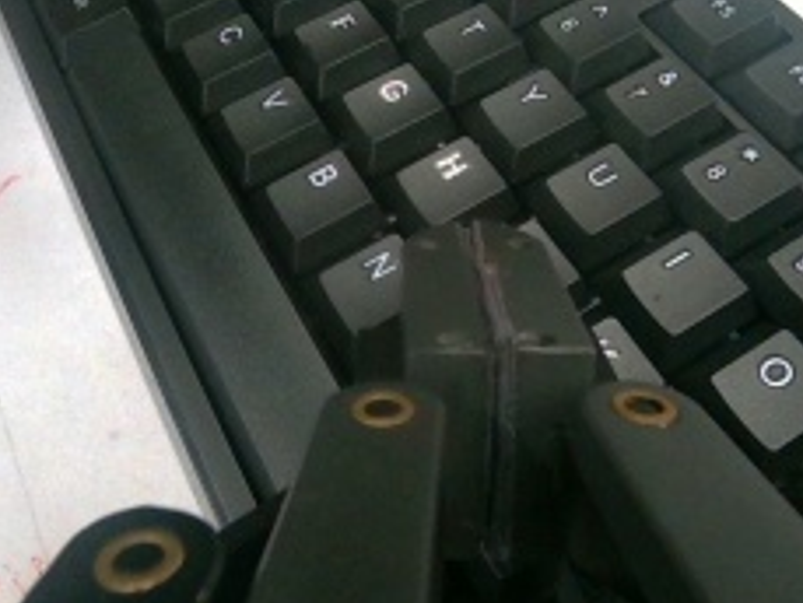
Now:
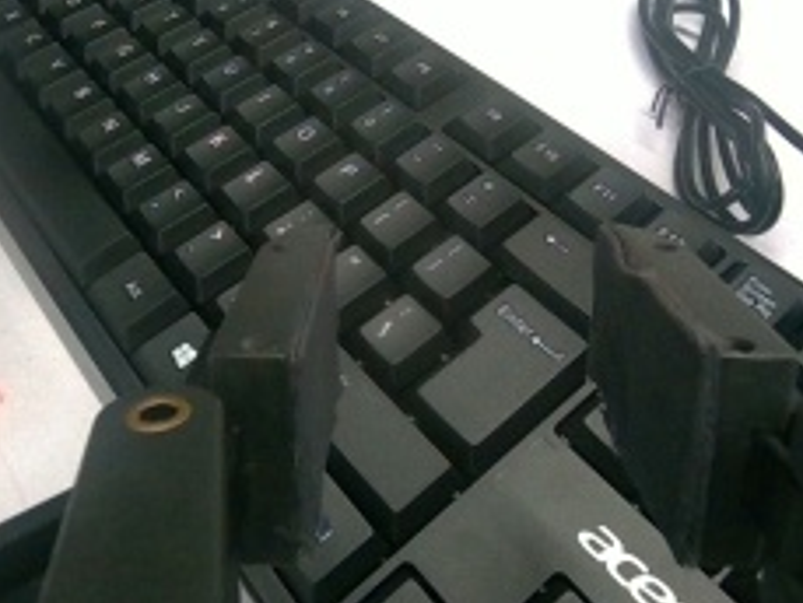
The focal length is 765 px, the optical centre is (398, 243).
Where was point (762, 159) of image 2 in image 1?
out of view
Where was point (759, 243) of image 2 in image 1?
out of view
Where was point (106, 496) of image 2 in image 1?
on the gripper
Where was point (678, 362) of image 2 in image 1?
on the gripper
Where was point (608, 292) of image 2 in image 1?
on the gripper
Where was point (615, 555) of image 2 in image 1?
out of view
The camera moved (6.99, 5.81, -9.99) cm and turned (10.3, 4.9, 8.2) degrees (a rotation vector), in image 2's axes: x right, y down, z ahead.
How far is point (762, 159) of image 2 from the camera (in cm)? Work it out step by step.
Same point in image 1: out of view, so can't triangulate
Estimated depth ~ 18.4 cm
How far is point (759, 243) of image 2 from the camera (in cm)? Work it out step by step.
Same point in image 1: out of view, so can't triangulate
Estimated depth ~ 20.0 cm
